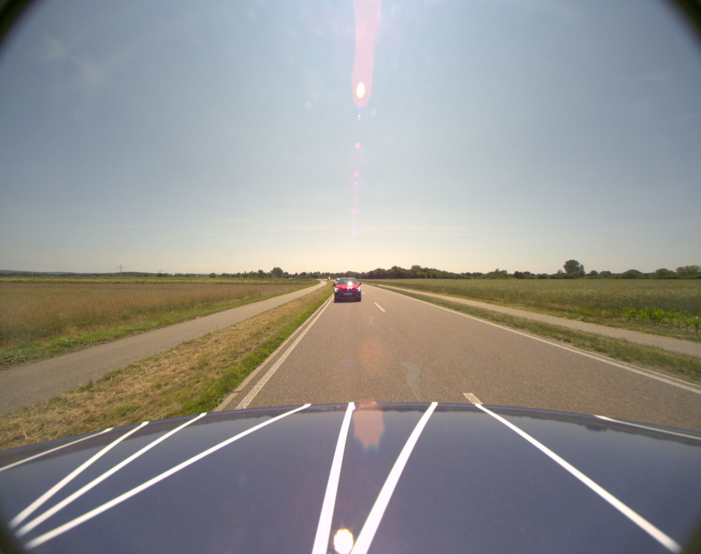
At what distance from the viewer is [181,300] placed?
14.4 metres

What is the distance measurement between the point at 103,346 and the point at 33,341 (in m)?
3.09

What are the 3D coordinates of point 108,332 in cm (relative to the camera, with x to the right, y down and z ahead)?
(-910, 197, 919)

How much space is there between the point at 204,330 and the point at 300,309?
4538 mm

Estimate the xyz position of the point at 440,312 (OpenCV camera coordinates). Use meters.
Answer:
(4.02, 1.47, 11.14)

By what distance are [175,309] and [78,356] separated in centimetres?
656

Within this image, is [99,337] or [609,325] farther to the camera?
[609,325]

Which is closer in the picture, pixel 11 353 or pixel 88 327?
pixel 11 353

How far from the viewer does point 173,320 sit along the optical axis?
11509 mm

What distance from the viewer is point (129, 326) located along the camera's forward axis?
10232 mm

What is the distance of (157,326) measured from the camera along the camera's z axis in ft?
33.9

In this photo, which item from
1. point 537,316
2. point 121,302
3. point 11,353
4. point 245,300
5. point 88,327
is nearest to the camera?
point 11,353

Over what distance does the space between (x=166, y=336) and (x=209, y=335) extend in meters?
1.54

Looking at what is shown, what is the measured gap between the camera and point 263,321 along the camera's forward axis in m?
10.6

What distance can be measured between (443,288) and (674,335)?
22676 millimetres

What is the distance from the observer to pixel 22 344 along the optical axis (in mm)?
7508

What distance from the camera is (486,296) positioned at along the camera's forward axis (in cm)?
2244

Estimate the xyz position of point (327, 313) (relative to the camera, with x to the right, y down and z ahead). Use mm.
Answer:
(-1186, 1607, 11791)

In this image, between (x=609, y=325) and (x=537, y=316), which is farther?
(x=537, y=316)

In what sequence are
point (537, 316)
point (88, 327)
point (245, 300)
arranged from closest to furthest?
1. point (88, 327)
2. point (537, 316)
3. point (245, 300)

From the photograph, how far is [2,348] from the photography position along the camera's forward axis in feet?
22.0

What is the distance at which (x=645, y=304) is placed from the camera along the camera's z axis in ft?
44.6

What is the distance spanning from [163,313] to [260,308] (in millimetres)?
5312
